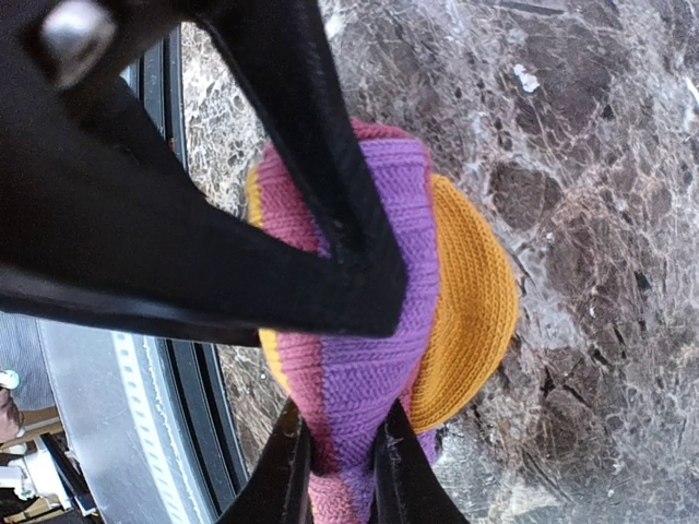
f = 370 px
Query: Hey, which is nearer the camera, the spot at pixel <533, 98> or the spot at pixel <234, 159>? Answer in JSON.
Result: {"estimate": "spot at pixel <533, 98>"}
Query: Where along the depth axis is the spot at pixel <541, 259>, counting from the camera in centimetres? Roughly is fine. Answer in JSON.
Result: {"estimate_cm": 8}
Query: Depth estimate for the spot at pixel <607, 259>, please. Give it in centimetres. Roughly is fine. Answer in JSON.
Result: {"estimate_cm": 7}
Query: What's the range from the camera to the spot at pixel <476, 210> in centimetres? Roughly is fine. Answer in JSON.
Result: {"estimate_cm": 9}
